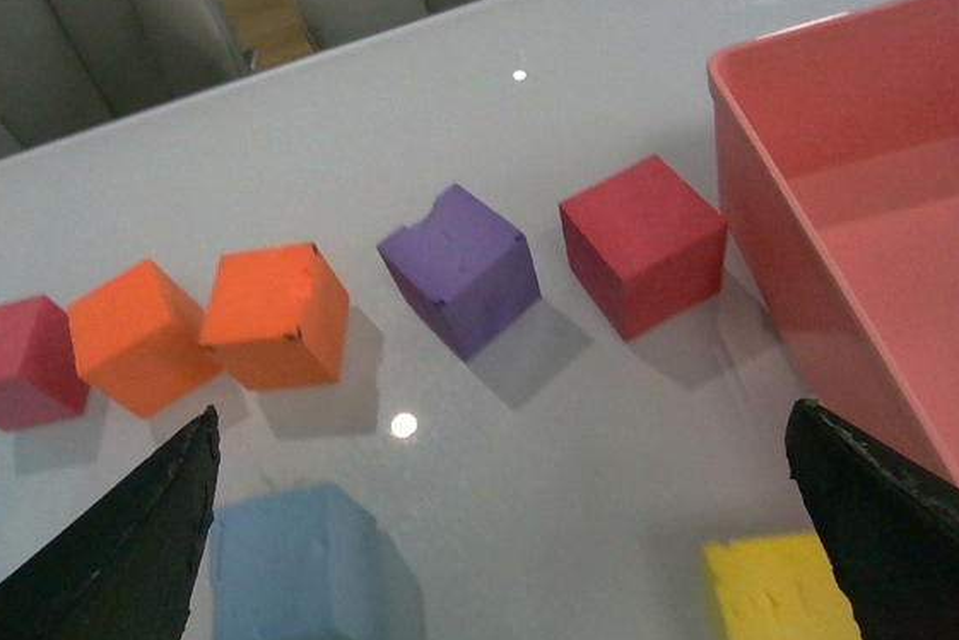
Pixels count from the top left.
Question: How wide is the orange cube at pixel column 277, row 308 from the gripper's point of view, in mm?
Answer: 90 mm

